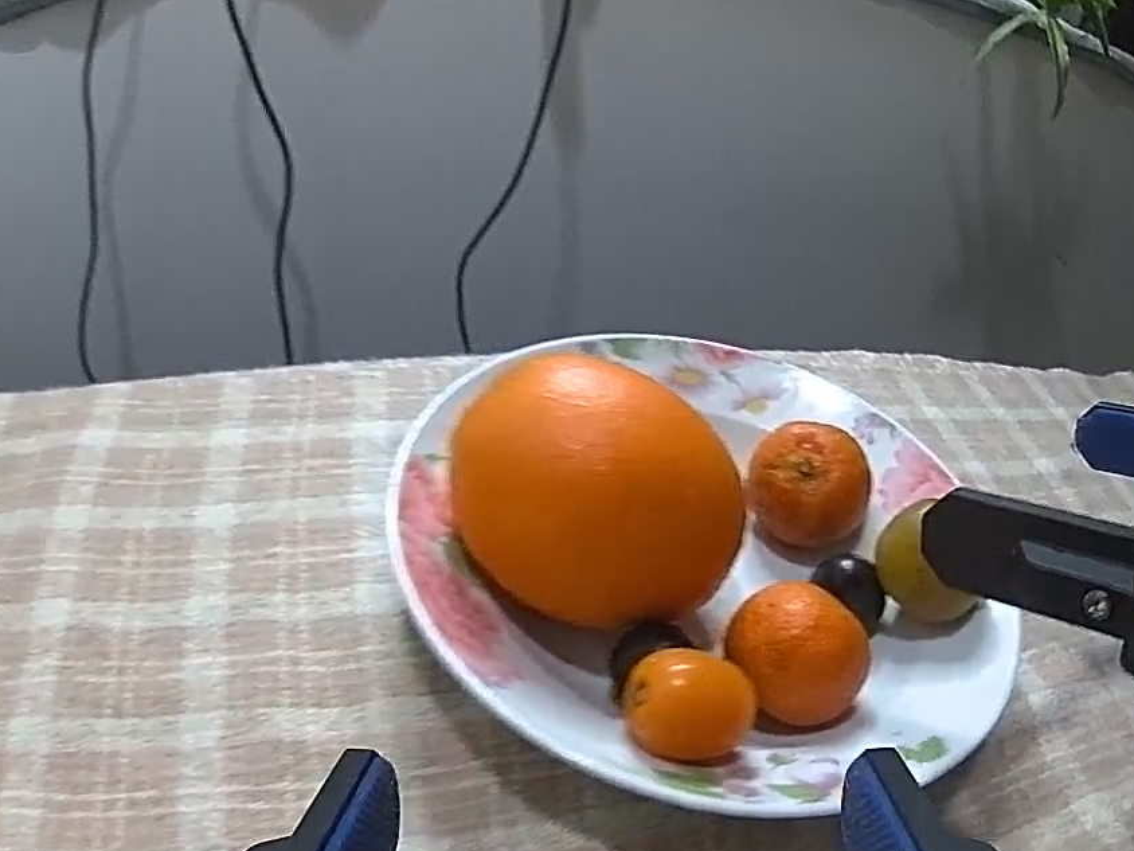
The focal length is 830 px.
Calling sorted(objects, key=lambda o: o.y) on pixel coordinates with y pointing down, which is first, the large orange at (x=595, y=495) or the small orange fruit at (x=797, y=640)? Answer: the large orange
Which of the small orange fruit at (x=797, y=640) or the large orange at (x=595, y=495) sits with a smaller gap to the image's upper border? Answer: the large orange
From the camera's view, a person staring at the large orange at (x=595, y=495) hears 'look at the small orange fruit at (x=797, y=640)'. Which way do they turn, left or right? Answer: right
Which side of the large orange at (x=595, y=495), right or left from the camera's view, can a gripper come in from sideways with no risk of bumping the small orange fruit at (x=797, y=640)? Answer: left
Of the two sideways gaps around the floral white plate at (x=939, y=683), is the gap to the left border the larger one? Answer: yes
